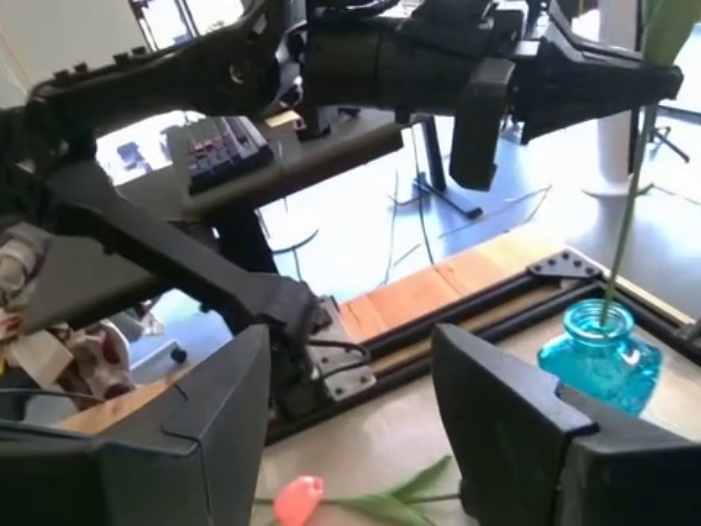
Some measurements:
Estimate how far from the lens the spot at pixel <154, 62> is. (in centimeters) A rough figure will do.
33 cm.
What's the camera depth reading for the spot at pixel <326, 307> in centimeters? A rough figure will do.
65 cm.
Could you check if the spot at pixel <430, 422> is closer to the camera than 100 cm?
Yes.
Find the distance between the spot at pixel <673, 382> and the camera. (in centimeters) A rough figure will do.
46 cm.
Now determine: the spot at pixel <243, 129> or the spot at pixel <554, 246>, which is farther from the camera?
The spot at pixel <243, 129>.
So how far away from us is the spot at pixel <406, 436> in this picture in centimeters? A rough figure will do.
48 cm.
